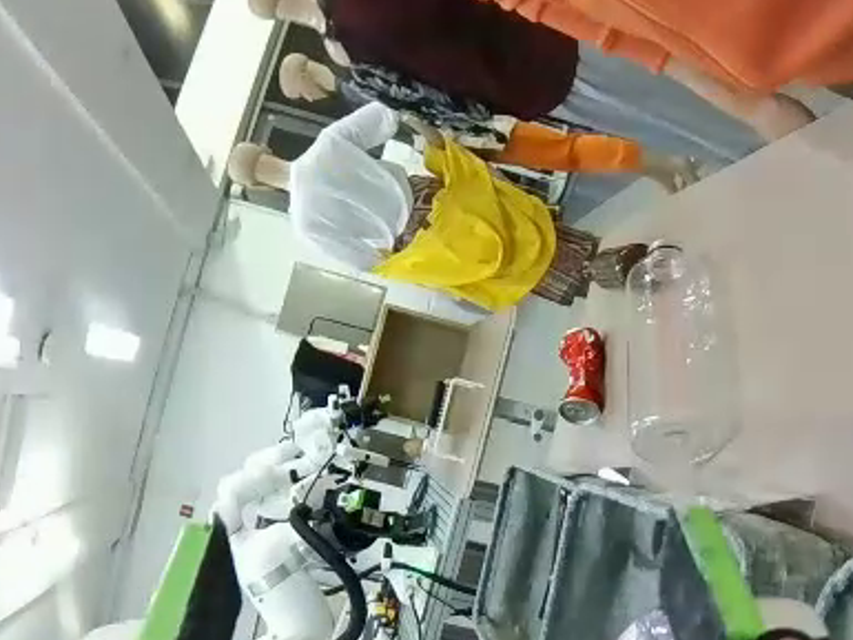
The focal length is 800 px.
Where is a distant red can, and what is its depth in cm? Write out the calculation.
Location: (581, 375)
Endpoints: (582, 328), (582, 421)
Span in pixels = 421 - 328 = 93 px
Real span ≈ 12.2 cm
Distance = focal length · real span / span in pixels = 800 · 12.2 / 93 = 104.9 cm
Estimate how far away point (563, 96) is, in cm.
216.2
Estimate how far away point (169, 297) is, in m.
4.867
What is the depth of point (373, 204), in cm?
246.8
